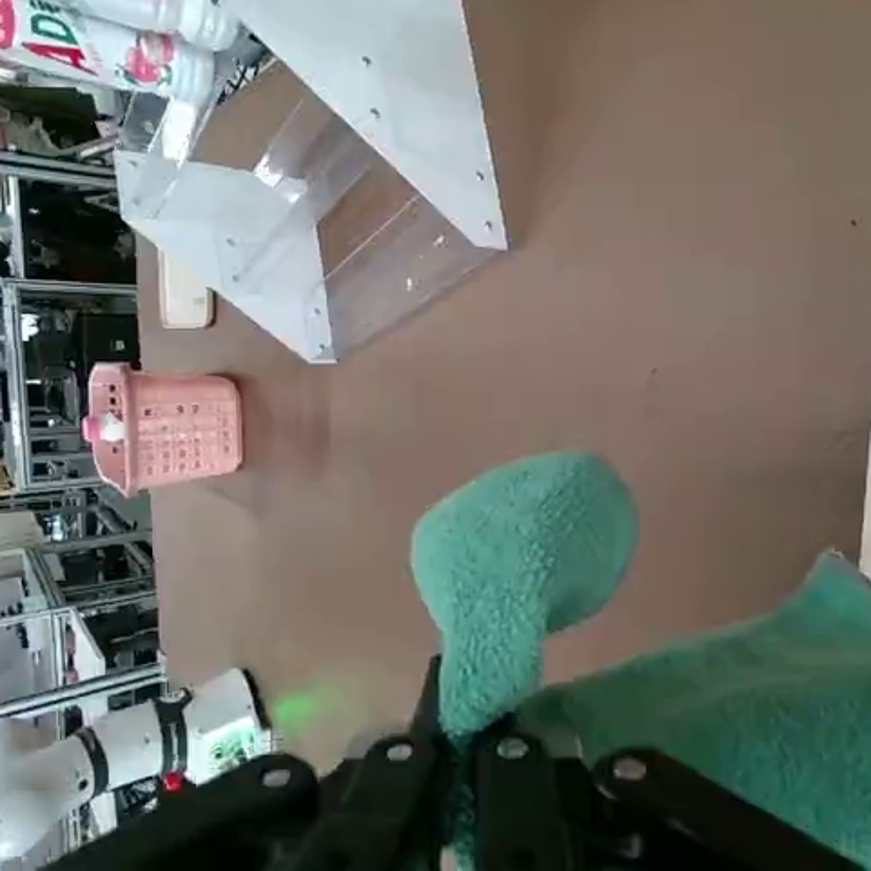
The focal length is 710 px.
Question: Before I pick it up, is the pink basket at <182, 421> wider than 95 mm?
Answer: yes

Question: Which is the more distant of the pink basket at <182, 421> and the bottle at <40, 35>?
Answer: the pink basket

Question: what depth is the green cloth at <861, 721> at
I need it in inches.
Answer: 6.0 in

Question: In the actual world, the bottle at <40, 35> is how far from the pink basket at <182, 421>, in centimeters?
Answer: 63.5 cm

